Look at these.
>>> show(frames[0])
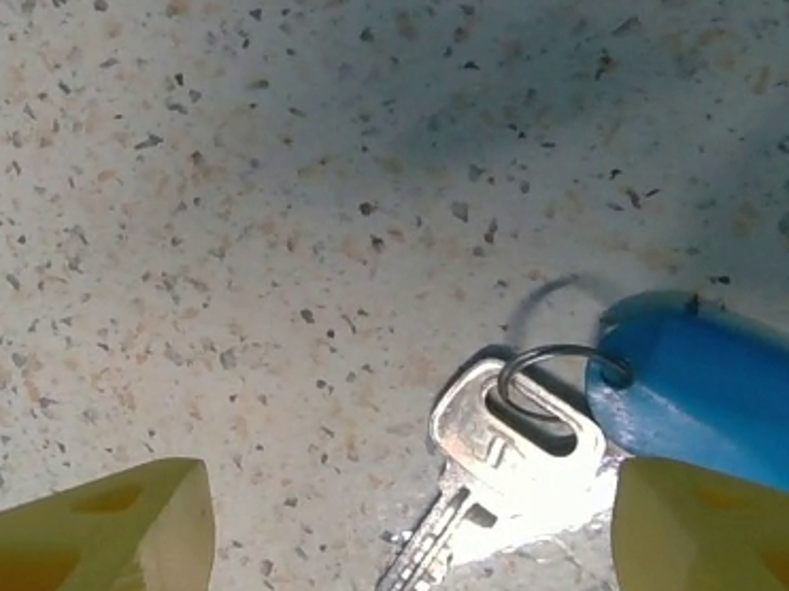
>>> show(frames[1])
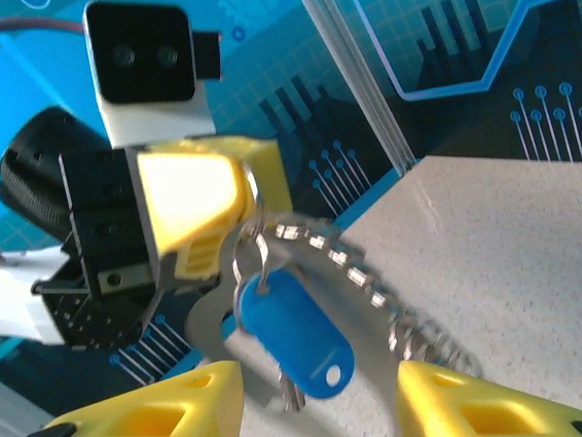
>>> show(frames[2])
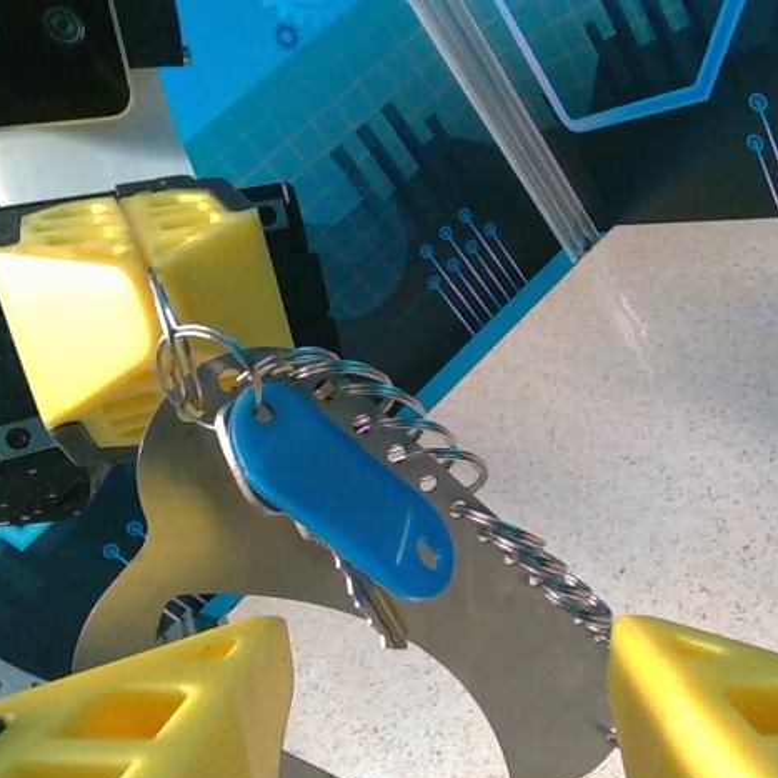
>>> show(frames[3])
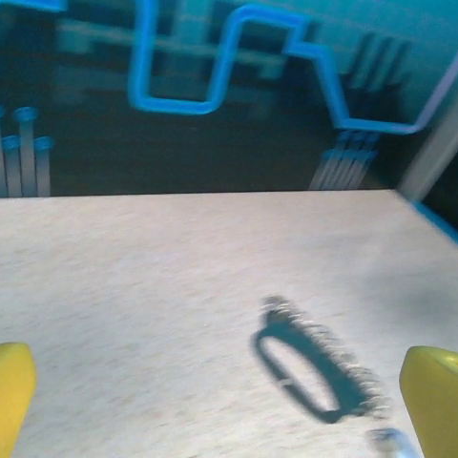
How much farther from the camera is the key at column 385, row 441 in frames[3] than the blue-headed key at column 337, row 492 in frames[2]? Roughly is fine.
25 cm.
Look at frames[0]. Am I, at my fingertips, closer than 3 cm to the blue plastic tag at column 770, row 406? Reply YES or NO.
NO.
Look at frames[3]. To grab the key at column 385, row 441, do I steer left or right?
Right.
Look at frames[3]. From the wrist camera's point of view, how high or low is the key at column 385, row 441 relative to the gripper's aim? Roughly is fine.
Down: 29 cm.
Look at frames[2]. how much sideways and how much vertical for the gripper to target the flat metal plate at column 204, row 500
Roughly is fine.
Left: 5 cm, then up: 0 cm.
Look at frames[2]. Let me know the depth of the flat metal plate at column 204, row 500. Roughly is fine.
12 cm.
